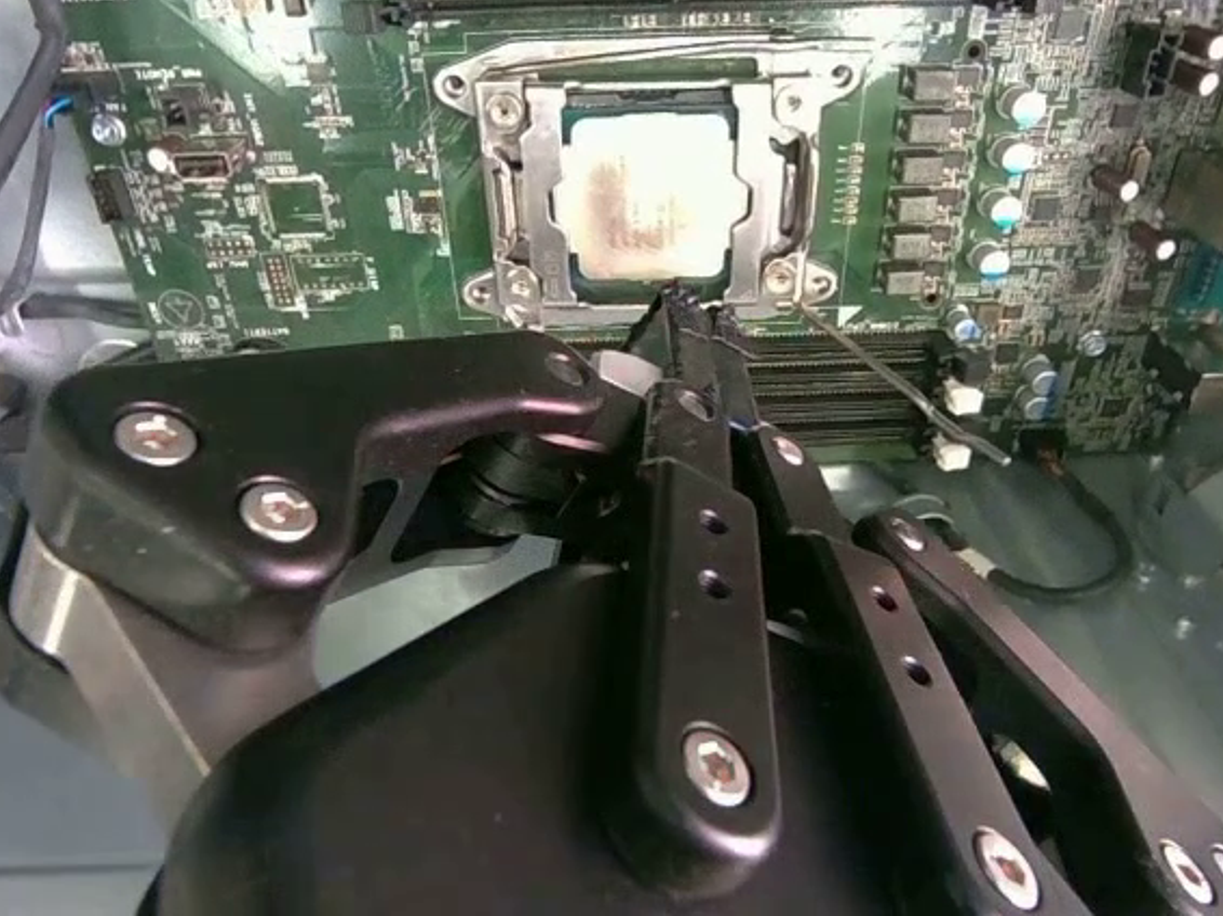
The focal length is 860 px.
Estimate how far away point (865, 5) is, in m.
0.20
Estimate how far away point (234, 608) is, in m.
0.07
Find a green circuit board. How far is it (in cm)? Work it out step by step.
Location: (281, 35)
Edges: (91, 164), (1174, 164)
Size in pixels = 1174 - 91 = 1083 px
Physical size ≈ 27.8 cm
Depth = focal length × physical size / size in pixels = 860 × 27.8 / 1083 = 22.1 cm
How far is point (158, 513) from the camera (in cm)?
6.4
